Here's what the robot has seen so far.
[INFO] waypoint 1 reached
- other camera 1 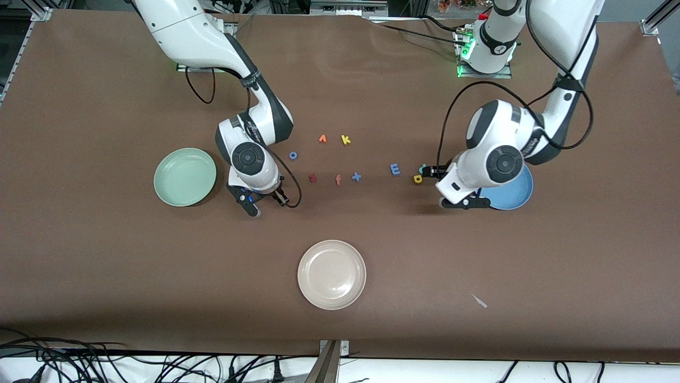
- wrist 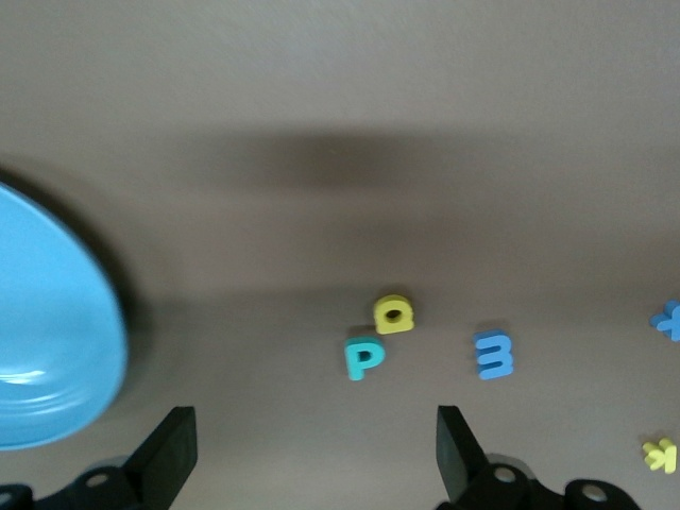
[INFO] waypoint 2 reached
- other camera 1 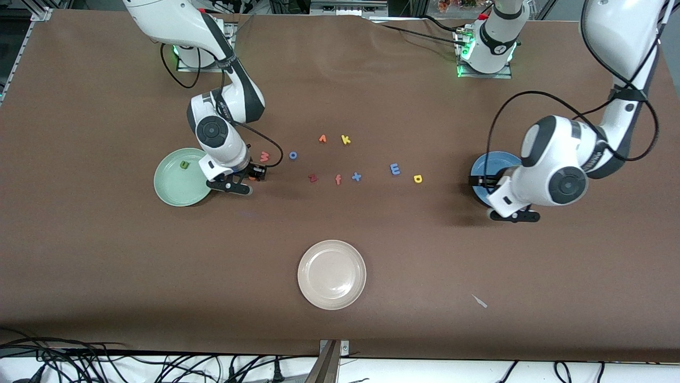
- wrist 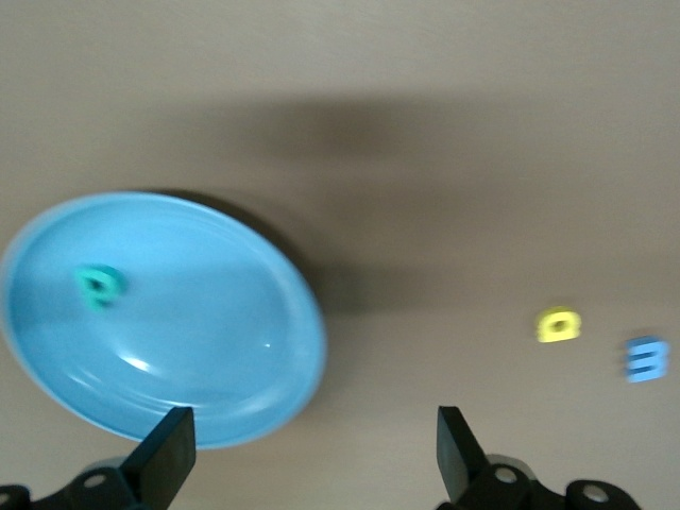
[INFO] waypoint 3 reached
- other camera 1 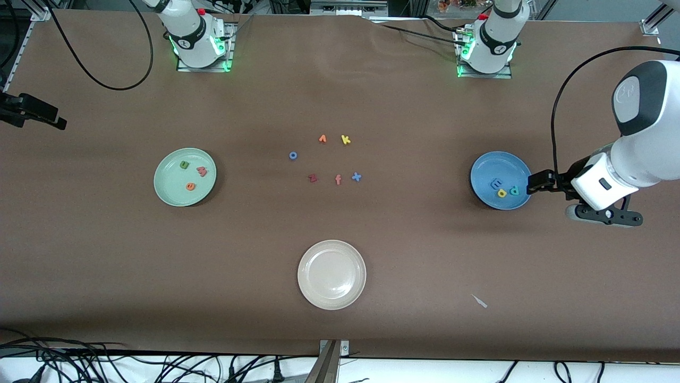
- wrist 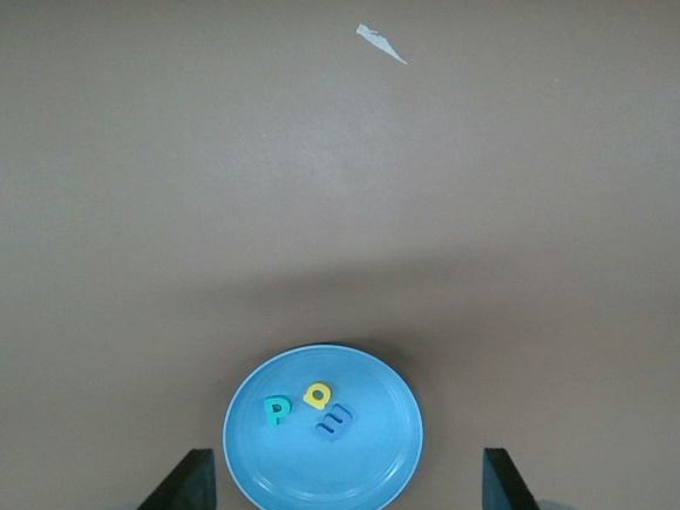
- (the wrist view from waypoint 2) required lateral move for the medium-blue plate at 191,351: left
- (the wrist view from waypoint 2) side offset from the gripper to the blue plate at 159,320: left: 114 millimeters
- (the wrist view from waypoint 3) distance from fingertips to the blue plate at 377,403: 310 millimeters
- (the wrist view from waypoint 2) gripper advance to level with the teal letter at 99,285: 99 millimeters
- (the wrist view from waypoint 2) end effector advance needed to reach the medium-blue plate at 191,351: 124 millimeters
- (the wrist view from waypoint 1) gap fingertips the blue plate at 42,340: 208 millimeters
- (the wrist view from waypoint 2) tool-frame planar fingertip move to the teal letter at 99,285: left: 145 millimeters and up: 37 millimeters
